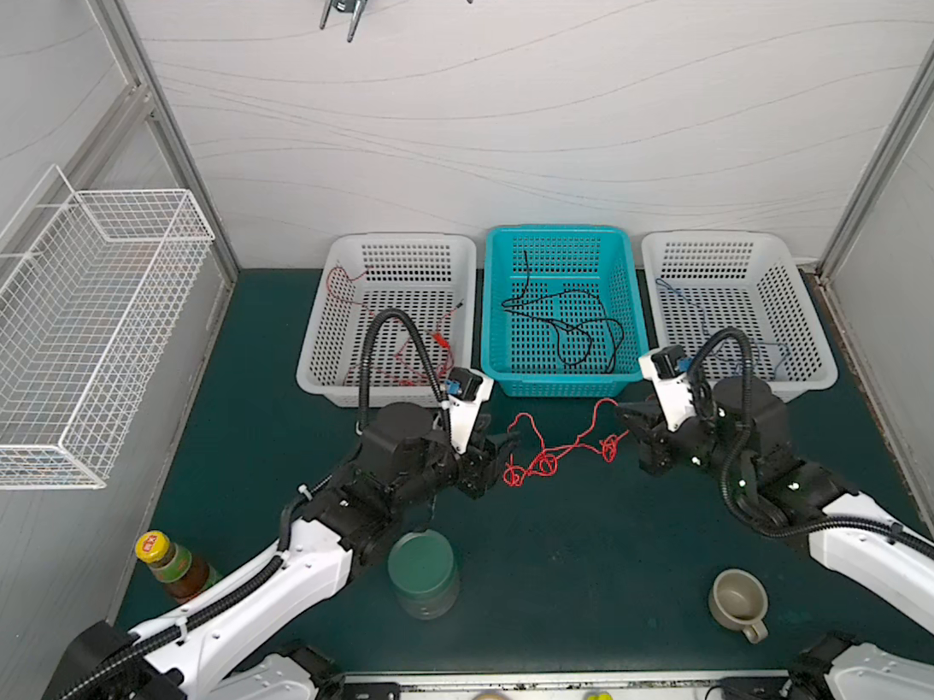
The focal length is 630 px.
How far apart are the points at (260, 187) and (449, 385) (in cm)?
66.2
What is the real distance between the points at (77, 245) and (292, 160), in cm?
35.3
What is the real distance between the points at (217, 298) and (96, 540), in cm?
51.5
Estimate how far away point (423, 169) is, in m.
1.125
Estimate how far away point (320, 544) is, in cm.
56.2
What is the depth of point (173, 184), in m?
1.080
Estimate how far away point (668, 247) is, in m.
1.176
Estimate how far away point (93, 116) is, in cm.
86.4
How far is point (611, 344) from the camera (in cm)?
111.5
